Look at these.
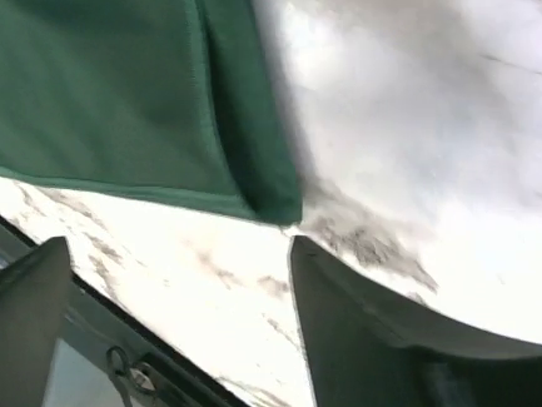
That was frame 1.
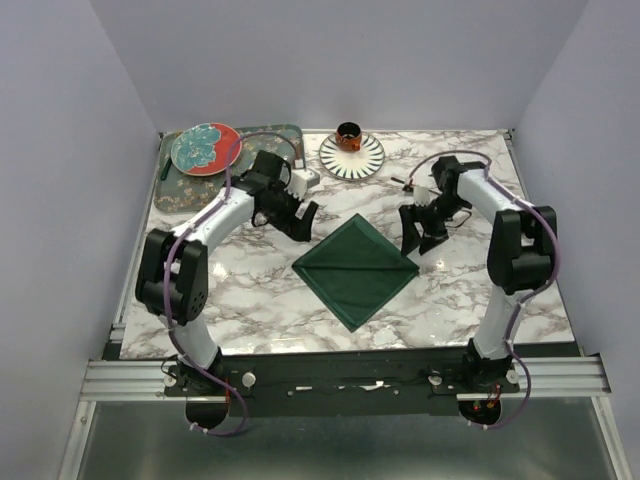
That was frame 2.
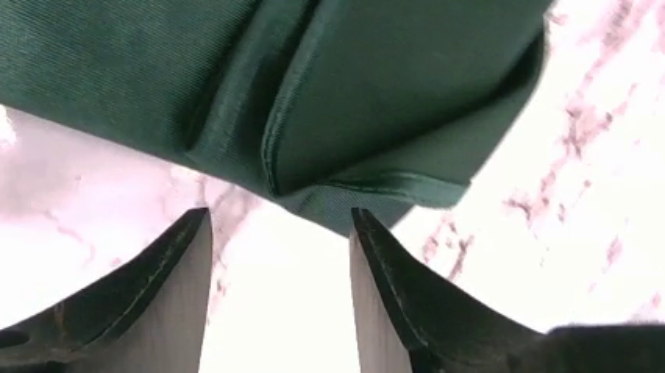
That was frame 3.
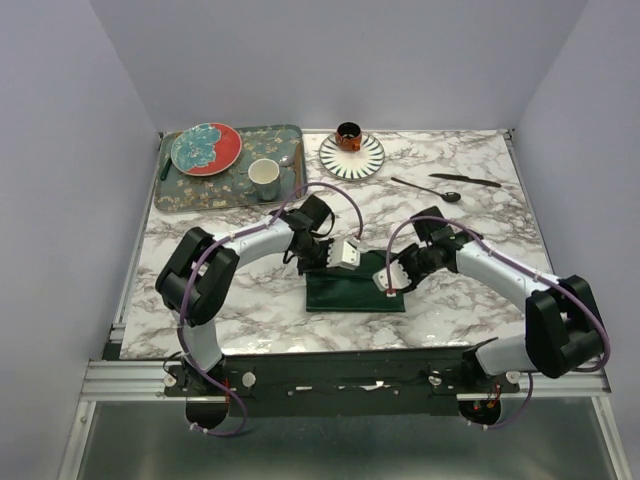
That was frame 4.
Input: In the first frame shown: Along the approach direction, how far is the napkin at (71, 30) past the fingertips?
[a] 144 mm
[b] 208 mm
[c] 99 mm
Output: [c] 99 mm
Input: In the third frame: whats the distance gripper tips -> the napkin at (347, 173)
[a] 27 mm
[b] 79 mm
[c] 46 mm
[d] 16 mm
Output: [c] 46 mm
